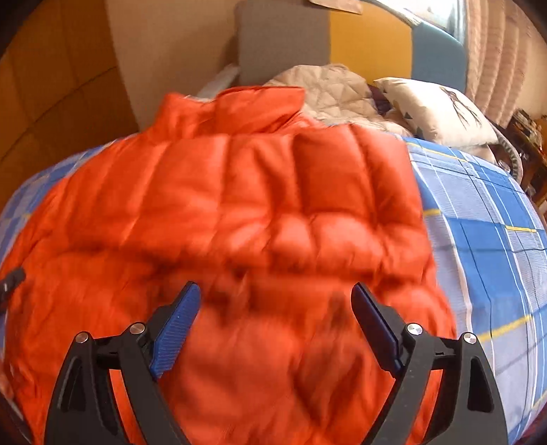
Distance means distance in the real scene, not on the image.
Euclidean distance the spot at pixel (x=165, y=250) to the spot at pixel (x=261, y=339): 87 millimeters
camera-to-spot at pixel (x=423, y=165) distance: 269 millimeters
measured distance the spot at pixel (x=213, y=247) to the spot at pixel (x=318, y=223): 74 millimeters
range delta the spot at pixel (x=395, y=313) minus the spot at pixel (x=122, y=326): -37 millimeters
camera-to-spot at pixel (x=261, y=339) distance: 112 millimeters
